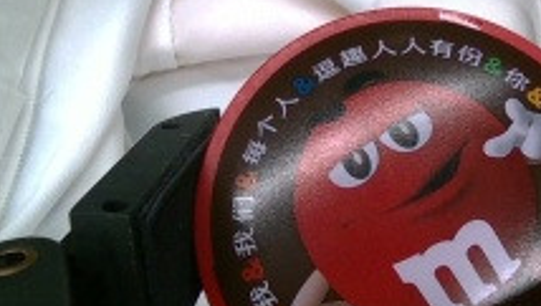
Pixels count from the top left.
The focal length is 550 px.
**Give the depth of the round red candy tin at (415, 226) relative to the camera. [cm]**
The camera is 6.7 centimeters from the round red candy tin at (415, 226).

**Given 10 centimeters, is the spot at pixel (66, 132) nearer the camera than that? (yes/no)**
no

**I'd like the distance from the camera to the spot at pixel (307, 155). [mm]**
It's 72 millimeters away.

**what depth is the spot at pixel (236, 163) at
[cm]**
Roughly 7.5 centimeters from the viewpoint.

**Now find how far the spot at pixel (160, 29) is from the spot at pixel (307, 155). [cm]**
They're about 19.0 centimeters apart.

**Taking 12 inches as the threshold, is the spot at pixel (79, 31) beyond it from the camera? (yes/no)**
no

